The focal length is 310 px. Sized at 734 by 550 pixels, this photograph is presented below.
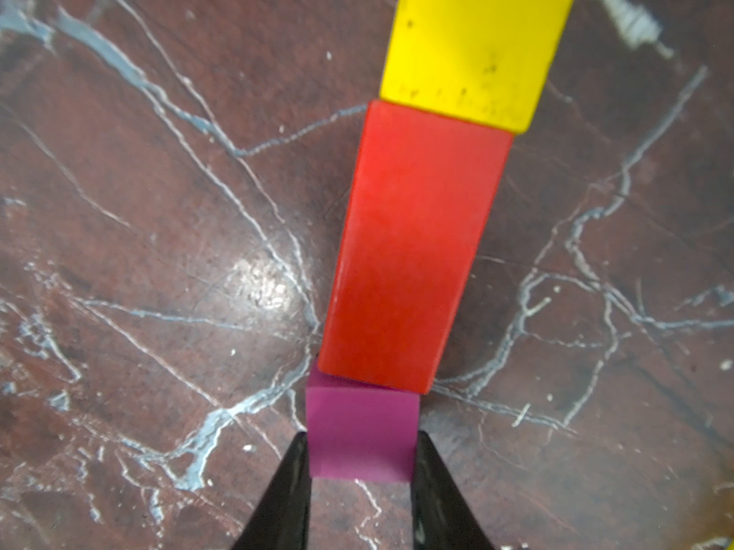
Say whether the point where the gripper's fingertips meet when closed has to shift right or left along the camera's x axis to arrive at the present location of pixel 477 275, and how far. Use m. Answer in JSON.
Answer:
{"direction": "right", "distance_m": 0.032}

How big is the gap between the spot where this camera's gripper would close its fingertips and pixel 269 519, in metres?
0.037

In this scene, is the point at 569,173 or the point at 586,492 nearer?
the point at 569,173

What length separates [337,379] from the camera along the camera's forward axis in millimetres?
83

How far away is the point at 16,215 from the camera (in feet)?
0.273

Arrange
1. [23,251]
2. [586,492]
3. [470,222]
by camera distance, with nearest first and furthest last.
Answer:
[470,222] < [23,251] < [586,492]

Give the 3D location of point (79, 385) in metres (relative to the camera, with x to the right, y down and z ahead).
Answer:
(-0.097, 0.035, 0.101)

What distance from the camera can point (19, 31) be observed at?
0.069 metres

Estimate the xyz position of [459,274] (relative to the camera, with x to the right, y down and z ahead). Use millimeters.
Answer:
(20, 0, 69)

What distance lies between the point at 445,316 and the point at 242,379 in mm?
68

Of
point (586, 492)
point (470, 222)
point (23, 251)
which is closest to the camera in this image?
point (470, 222)

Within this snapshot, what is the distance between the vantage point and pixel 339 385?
0.266 ft

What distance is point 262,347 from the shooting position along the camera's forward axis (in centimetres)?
9.5

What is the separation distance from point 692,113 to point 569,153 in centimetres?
2.7

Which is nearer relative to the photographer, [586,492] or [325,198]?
[325,198]

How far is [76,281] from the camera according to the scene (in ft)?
0.293

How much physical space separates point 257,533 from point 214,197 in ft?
0.235

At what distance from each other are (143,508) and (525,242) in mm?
163

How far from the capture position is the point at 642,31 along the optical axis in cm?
6.7

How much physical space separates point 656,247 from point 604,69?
44 millimetres

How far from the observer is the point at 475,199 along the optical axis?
6.4 centimetres

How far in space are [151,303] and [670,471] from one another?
0.175m

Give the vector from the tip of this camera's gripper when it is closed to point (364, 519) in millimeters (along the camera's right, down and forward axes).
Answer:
(1, 37, 22)

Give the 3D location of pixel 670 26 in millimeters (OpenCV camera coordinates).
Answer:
(65, -50, 67)

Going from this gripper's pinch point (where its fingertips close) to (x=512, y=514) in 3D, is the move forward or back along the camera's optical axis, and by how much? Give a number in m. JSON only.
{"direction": "forward", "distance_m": 0.019}

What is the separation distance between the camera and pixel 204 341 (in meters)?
0.095

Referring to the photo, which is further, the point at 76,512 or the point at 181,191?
the point at 76,512
